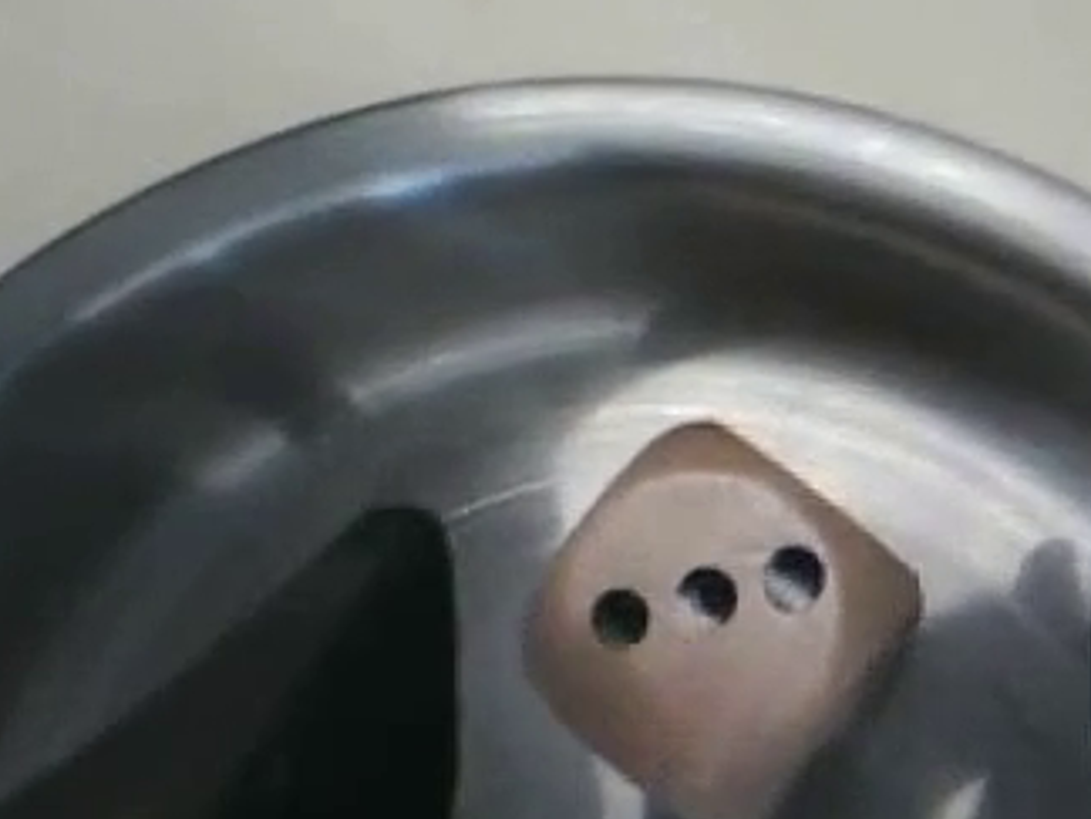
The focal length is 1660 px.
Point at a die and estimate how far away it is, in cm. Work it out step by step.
Location: (722, 615)
Endpoints: (604, 758), (818, 493)
Span in pixels = sqrt((818 - 604)^2 + (758 - 493)^2) = 341 px
Physical span: about 3.1 cm
Depth = focal length * physical span / span in pixels = 1660 * 3.1 / 341 = 15.1 cm
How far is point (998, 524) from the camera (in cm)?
17.4
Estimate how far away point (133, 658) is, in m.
0.177
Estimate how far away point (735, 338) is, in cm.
17.9
